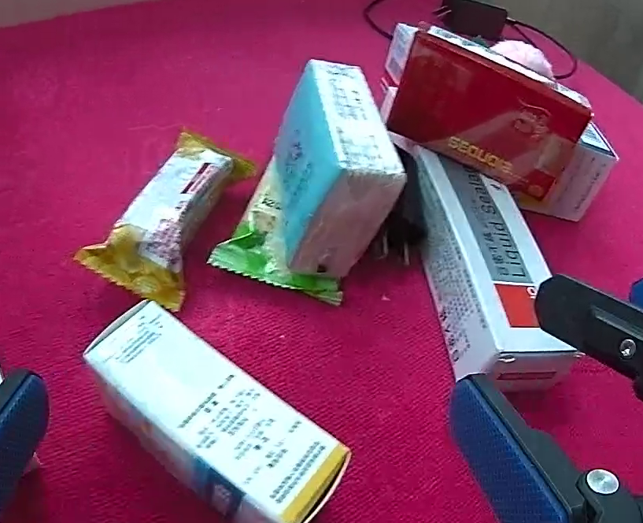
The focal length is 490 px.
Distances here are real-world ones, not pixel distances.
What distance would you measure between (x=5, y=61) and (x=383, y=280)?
0.291 m

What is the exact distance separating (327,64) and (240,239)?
0.081 meters

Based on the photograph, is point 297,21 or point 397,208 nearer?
point 397,208

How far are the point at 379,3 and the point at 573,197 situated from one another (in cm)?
34.6

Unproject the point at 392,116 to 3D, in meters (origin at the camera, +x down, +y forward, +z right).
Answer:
(-0.068, 0.224, 0.035)

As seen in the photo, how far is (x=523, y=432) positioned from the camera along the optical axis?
89 millimetres

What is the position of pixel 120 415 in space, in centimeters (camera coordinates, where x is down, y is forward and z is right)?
(4.4, 12.5, -5.6)

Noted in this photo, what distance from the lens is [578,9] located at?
2.943ft

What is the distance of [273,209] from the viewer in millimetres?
201

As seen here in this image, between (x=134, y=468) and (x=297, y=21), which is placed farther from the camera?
(x=297, y=21)

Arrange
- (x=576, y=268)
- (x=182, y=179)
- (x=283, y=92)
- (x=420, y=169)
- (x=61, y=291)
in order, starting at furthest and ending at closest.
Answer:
(x=283, y=92)
(x=576, y=268)
(x=420, y=169)
(x=182, y=179)
(x=61, y=291)

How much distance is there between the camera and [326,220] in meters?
0.158

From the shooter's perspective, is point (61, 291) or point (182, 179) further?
point (182, 179)

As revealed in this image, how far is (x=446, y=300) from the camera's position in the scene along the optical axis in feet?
0.628

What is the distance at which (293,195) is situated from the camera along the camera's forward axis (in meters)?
0.178

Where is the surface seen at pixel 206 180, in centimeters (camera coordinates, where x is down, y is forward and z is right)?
(-3.2, 18.6, -4.5)

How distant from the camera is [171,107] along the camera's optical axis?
25.8cm

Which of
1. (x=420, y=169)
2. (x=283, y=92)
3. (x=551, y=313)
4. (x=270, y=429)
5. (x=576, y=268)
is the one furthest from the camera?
(x=283, y=92)

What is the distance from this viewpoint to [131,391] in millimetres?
108

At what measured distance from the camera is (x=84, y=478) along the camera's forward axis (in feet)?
0.396

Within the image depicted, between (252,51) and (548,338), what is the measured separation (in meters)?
0.280

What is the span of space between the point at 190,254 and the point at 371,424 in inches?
3.76

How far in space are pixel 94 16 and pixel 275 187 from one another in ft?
0.883
